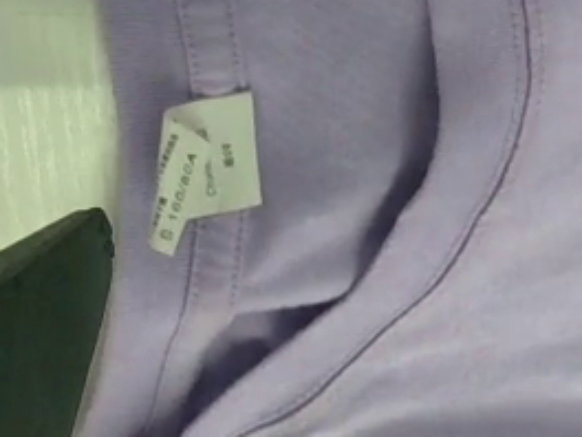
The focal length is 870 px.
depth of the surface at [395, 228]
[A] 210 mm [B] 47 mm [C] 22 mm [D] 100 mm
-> A
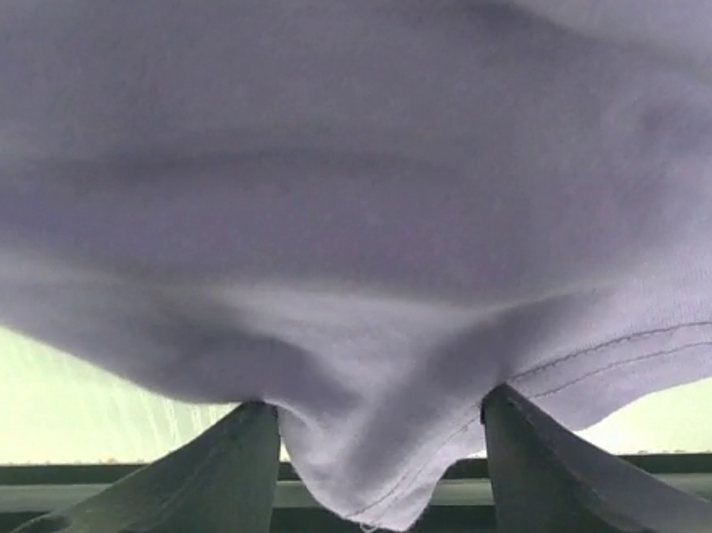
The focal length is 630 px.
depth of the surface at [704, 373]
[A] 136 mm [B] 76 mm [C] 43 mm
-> A
